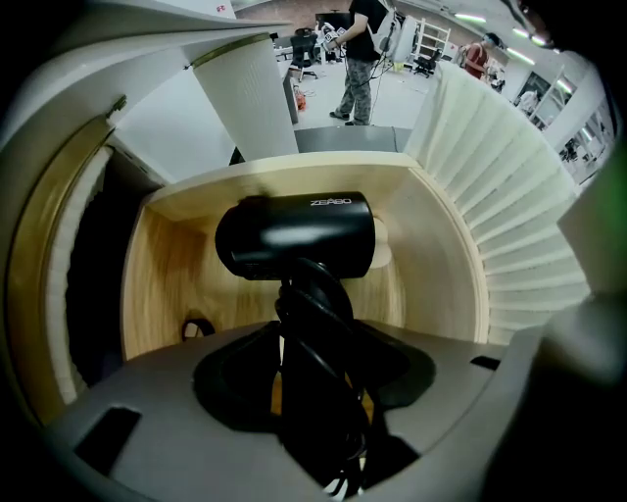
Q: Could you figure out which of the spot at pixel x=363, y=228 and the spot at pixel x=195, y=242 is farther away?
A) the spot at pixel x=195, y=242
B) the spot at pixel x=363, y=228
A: A)
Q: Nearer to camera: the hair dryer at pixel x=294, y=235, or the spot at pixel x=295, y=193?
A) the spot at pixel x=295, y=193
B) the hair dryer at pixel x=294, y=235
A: B)
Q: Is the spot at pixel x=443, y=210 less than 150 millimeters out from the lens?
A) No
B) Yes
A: B)
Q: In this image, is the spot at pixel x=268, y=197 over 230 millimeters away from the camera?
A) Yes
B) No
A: B)
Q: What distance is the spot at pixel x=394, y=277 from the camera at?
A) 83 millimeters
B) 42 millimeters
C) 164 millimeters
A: C)
